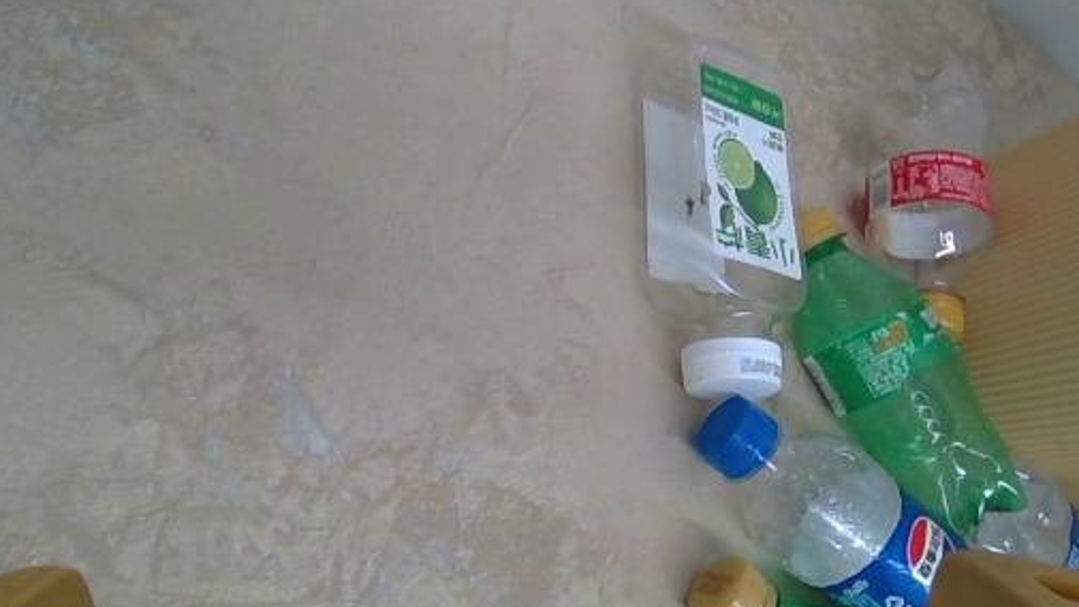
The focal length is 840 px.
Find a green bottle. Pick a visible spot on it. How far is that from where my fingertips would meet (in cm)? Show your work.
Where the fingertips would meet: at (502, 595), depth ≈ 9.4 cm
Green bottle: at (900, 394), depth ≈ 36.9 cm
Forward = object depth - fingertip depth = 36.9 - 9.4 = 27.5 cm
Right of the fingertips ≈ 18.0 cm
Down from the fingertips ≈ 1.1 cm
Straight-line distance = sqrt(forward^2 + right^2 + down^2) = sqrt(27.5^2 + 18.0^2 + 1.1^2) = 32.9 cm
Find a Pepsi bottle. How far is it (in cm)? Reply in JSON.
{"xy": [857, 522], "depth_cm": 32.4}
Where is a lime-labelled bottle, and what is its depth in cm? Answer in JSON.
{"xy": [729, 201], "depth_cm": 34.9}
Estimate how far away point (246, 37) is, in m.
0.298
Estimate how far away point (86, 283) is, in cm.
24.6
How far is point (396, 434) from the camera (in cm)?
28.4
